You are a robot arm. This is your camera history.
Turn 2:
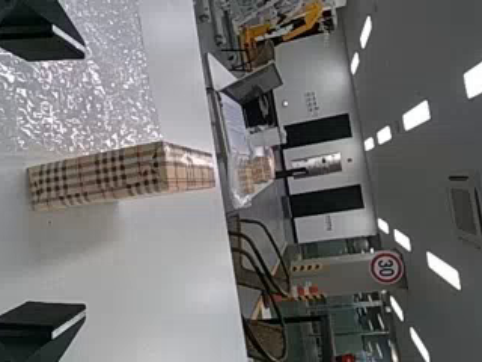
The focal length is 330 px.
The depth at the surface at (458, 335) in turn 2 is 4.79 m.
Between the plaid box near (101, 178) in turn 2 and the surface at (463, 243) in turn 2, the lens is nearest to the plaid box near (101, 178) in turn 2.
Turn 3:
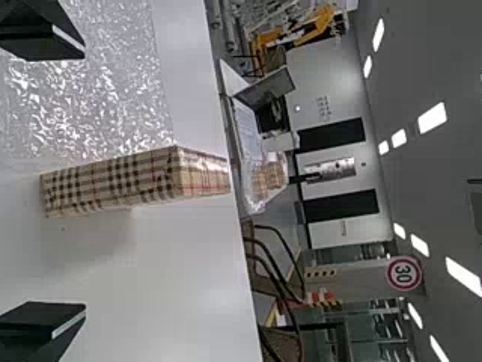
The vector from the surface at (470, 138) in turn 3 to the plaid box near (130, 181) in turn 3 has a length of 4.58 m.
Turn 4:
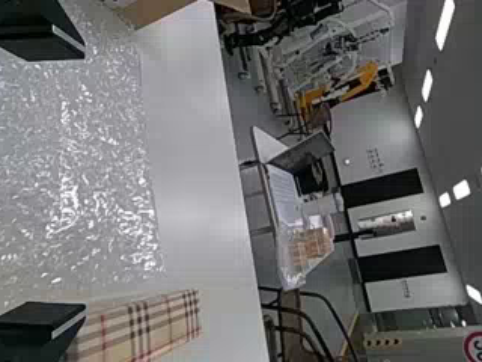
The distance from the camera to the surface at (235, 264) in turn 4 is 0.55 m.
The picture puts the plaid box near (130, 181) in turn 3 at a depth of 0.21 m.
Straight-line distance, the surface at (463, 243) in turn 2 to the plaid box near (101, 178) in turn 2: 4.93 m.
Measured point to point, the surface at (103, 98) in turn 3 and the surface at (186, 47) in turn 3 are 0.33 m apart.
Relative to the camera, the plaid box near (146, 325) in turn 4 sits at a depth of 0.18 m.
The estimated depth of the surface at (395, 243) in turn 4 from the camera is 8.76 m.
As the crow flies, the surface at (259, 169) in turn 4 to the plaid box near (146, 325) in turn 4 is 1.02 m.
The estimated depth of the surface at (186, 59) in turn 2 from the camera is 0.62 m.
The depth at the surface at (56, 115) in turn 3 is 0.24 m.
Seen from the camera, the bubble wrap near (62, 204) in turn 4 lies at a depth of 0.26 m.
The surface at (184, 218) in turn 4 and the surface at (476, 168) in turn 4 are 6.40 m apart.
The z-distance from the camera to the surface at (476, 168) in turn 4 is 5.41 m.
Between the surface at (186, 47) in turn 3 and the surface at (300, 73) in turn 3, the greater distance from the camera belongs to the surface at (300, 73) in turn 3.
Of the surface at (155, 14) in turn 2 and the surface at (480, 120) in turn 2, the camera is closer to the surface at (155, 14) in turn 2.
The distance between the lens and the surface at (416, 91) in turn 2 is 4.94 m.
